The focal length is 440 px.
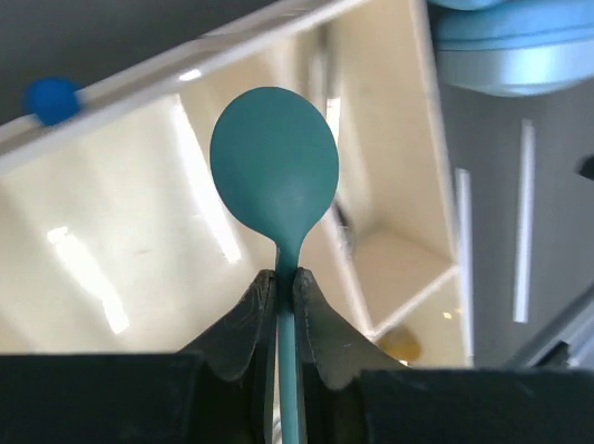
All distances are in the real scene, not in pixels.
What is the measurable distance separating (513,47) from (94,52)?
0.671ft

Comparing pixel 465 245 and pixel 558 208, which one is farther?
pixel 558 208

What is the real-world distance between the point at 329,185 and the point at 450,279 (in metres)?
0.175

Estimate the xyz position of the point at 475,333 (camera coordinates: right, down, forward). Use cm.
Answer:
(18.4, 11.5, 45.2)

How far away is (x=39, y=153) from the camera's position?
12.3cm

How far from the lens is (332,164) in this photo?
0.132 metres

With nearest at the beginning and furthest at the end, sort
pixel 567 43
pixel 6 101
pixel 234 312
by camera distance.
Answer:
pixel 234 312 < pixel 6 101 < pixel 567 43

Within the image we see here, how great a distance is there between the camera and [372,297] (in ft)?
0.861

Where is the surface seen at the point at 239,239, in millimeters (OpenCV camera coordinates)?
(-34, 10, 256)

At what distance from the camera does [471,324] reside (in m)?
0.444

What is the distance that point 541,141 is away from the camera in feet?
1.330

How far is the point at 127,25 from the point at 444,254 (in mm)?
213

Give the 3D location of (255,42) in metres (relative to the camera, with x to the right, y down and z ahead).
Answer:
(-0.014, -0.061, 0.148)

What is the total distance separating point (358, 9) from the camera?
223mm

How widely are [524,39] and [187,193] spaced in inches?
7.49

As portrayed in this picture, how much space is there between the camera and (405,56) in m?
0.214

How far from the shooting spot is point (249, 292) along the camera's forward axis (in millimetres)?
118

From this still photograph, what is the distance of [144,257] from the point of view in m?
0.227

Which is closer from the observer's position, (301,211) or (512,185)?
(301,211)

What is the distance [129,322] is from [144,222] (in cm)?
5.7

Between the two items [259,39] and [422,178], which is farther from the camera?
[422,178]

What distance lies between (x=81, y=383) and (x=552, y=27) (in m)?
0.264

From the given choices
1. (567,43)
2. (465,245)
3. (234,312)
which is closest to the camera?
(234,312)
